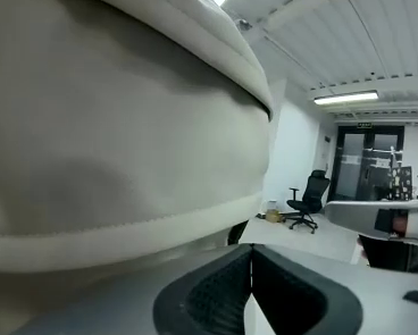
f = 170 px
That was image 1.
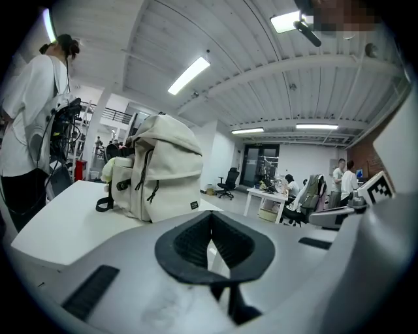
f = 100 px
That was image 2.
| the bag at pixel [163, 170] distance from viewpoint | 31 cm. |
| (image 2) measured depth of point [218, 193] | 357 cm. |
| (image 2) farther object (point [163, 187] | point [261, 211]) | Point [261, 211]. |
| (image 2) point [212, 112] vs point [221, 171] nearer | Point [212, 112]. |
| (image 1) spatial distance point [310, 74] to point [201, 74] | 341 cm. |
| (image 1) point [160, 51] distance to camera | 9 cm. |
